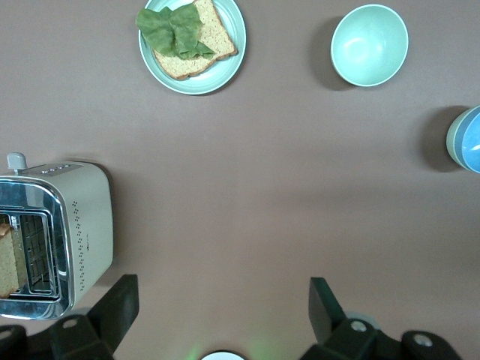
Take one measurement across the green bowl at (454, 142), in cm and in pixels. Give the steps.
Actual size: about 10.4 cm
Edges: (463, 112), (463, 167)
Size in pixels = 167 - 112 = 55 px
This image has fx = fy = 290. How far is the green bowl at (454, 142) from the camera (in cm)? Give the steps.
Depth = focal length * actual size / size in pixels = 290 * 10.4 / 55 = 54.8 cm
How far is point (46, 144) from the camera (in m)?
0.606
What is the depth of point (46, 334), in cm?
10.4
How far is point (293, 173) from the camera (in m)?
0.614
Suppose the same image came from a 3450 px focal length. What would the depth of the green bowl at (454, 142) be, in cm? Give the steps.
Depth = focal length * actual size / size in pixels = 3450 * 10.4 / 55 = 652.4 cm
